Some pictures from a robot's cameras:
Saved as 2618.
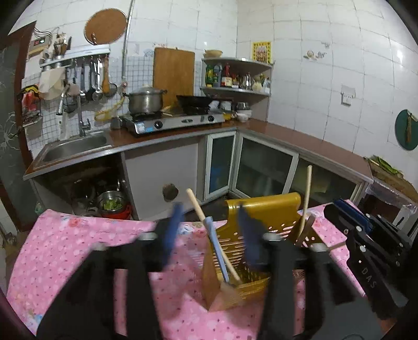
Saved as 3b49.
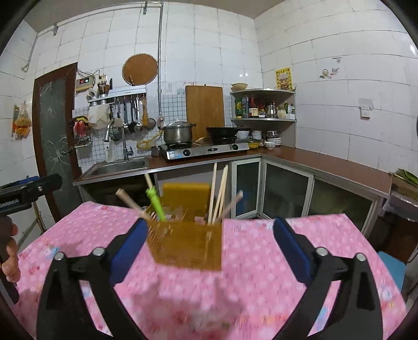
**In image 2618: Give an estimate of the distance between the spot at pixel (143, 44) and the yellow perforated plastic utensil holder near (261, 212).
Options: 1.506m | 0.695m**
1.506m

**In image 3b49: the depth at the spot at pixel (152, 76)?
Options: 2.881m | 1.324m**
1.324m

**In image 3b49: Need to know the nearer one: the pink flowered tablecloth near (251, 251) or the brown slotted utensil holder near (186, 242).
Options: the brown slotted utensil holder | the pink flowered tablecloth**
the brown slotted utensil holder

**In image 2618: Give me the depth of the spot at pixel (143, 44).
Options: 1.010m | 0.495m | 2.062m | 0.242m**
1.010m

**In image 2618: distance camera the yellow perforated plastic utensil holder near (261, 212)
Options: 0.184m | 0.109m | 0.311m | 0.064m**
0.184m

